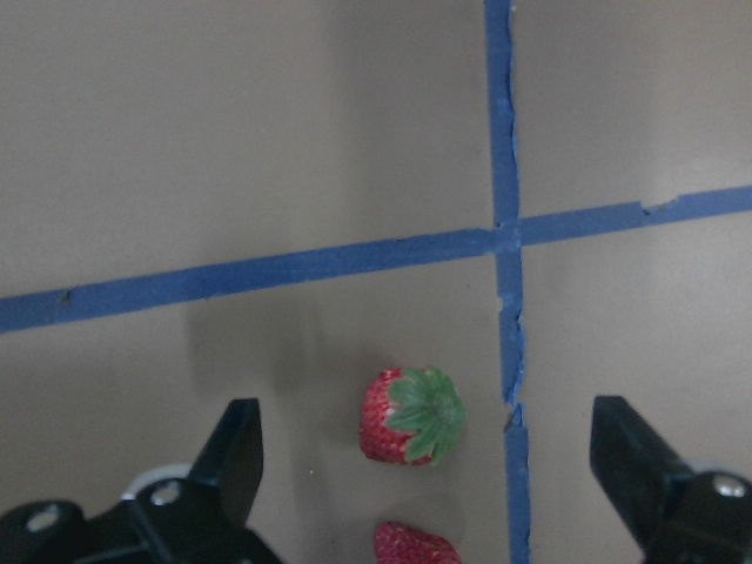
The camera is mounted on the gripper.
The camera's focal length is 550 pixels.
> The strawberry at [414, 411] less wide than 2in? Return a boolean.
true
